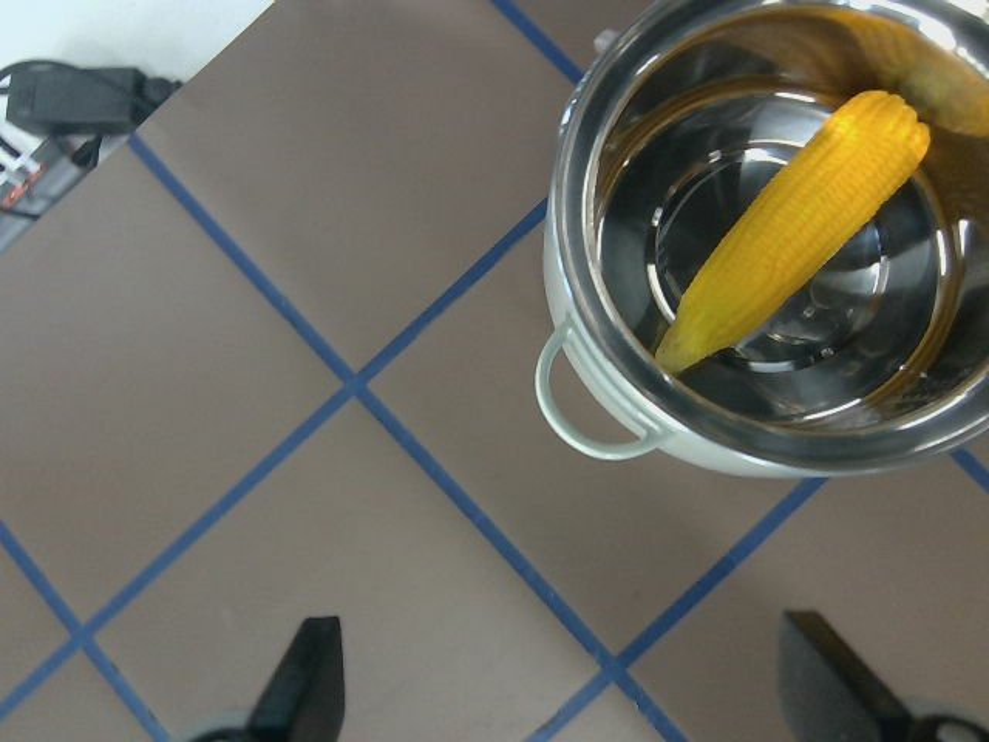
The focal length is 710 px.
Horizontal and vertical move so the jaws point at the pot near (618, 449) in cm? 4.2 right; 0.6 up
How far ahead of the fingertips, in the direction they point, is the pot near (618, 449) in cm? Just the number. 16.7
